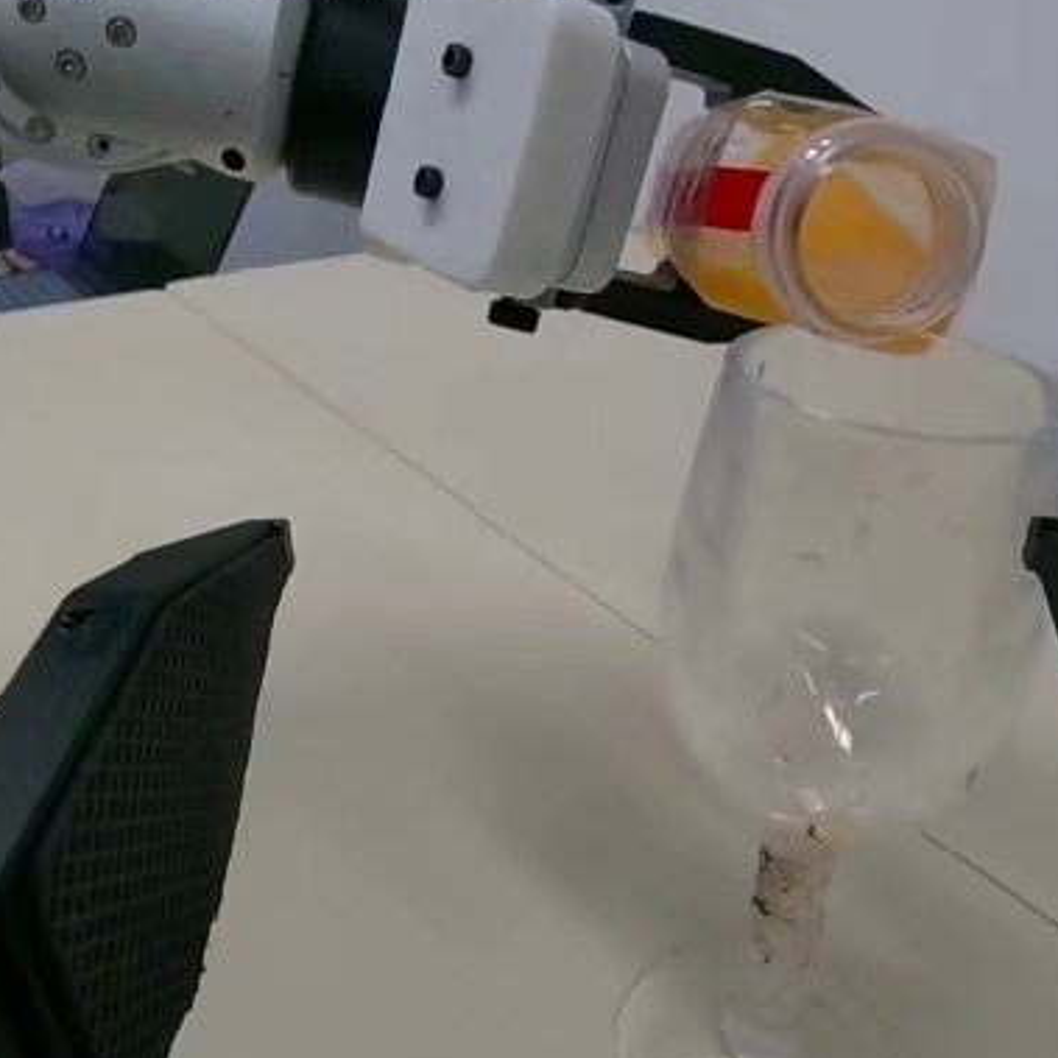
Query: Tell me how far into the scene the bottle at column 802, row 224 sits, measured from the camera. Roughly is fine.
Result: 7 inches.
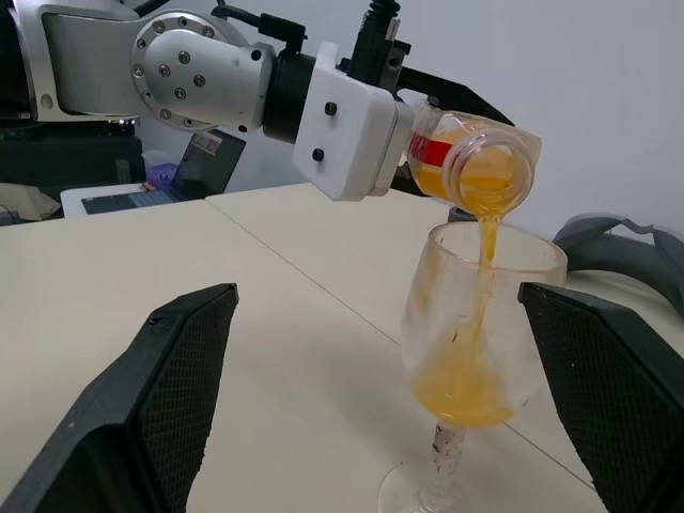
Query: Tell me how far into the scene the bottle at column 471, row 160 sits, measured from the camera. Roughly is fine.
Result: 6 inches.
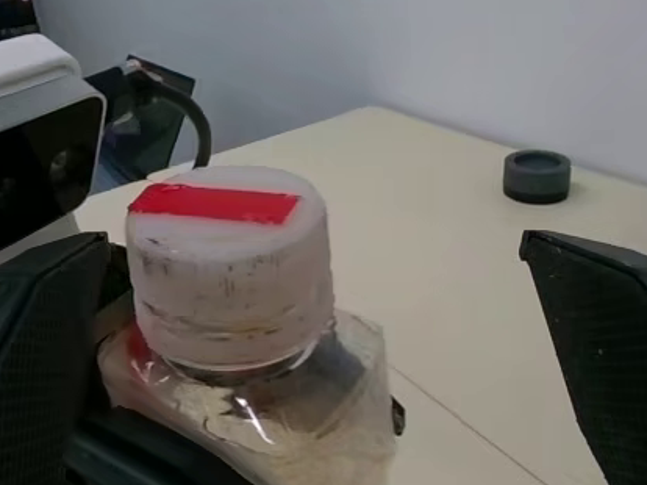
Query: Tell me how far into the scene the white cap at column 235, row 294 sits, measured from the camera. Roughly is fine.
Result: 4 inches.
